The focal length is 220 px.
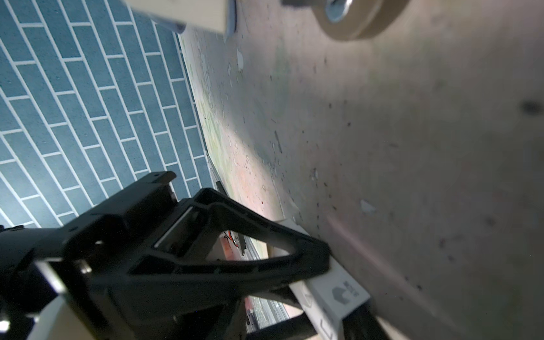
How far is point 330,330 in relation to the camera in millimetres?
82

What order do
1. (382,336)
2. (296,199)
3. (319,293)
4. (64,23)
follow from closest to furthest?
(382,336) → (319,293) → (296,199) → (64,23)

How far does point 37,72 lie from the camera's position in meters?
0.54

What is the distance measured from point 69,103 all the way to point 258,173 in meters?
0.63

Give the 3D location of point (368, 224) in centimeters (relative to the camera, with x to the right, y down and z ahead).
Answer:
(3.2, 1.7, 6.9)

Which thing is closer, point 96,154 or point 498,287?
point 498,287

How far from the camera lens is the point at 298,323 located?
0.10 meters

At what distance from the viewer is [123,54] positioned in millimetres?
586

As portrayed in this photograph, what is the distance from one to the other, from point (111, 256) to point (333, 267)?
3.47 inches

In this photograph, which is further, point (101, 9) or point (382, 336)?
point (101, 9)

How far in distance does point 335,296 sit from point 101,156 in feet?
2.43

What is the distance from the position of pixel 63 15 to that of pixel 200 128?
1.141ft

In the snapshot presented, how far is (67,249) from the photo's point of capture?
0.07 meters

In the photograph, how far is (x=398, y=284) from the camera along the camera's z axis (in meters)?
0.06

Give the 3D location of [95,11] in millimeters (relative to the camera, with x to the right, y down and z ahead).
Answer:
(-394, -333, 543)

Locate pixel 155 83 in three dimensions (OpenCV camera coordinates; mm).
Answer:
(-311, -218, 629)

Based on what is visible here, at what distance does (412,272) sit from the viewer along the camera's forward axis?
0.187ft

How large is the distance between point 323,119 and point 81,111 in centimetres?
71.6

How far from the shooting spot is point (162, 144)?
26.98 inches

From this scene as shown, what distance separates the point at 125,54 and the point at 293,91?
65.8cm

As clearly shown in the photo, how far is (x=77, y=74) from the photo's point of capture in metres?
0.57

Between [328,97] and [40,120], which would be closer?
[328,97]

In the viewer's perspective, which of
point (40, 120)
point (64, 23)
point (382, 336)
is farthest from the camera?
point (40, 120)
